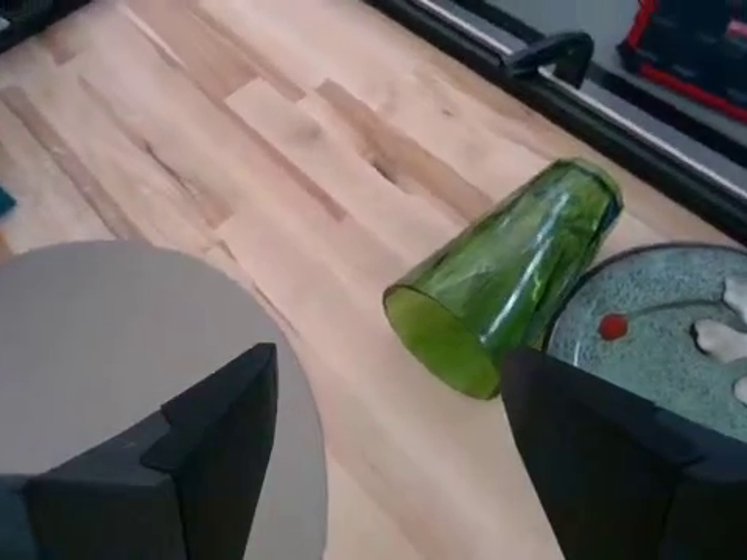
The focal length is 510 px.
Query: If the hand keeps moving straight where it points, how far until the fingertips are level with the speckled plate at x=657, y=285 in cm? Number only.
Result: 22.5
Query: Right or left: which way to slide the gripper toward the speckled plate?
Result: right
